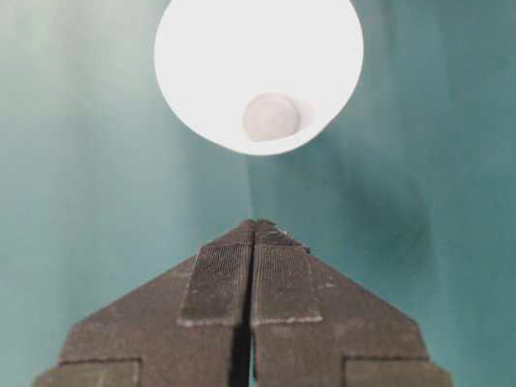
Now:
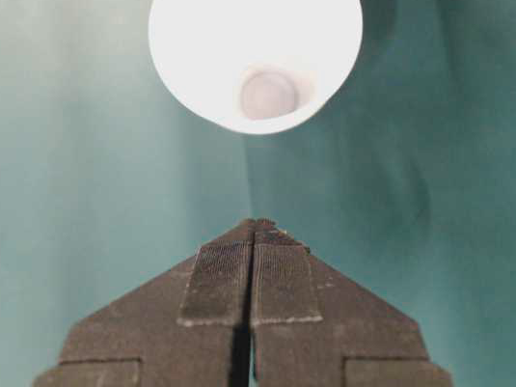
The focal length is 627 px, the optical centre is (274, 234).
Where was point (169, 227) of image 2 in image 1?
[172, 240]
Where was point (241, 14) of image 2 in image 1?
[245, 34]
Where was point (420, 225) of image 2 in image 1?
[418, 239]
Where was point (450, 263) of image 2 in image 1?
[449, 276]
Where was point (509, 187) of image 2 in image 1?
[505, 202]
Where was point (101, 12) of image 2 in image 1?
[107, 30]
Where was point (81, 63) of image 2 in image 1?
[87, 80]
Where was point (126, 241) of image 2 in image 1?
[131, 255]
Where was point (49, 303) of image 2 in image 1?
[54, 315]
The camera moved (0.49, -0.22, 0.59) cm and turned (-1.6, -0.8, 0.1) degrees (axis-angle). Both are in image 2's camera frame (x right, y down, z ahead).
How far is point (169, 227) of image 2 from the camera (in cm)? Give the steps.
Same point in image 1: (172, 240)
Lens distortion: small
Corrected for the turn = (172, 240) rotated by (1.6, 0.8, -0.1) degrees = (181, 223)
Parallax in x = 181 - 169 = 12 px
Pixels from centre = 181 - 274 = -93 px
Depth = (focal length * move right - pixels from centre * move ahead) / parallax = (627 * 0.49 - (-93) * 0.59) / 12 = (307.23 - (-54.87)) / 12 = 362.1 / 12 = 30.2 cm
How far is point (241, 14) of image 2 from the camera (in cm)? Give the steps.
Same point in image 1: (245, 34)
Lens distortion: small
Corrected for the turn = (245, 34) rotated by (1.6, 0.8, -0.1) degrees = (253, 15)
Parallax in x = 253 - 241 = 12 px
Pixels from centre = 253 - 274 = -21 px
Depth = (focal length * move right - pixels from centre * move ahead) / parallax = (627 * 0.49 - (-21) * 0.59) / 12 = (307.23 - (-12.39)) / 12 = 319.62 / 12 = 26.6 cm
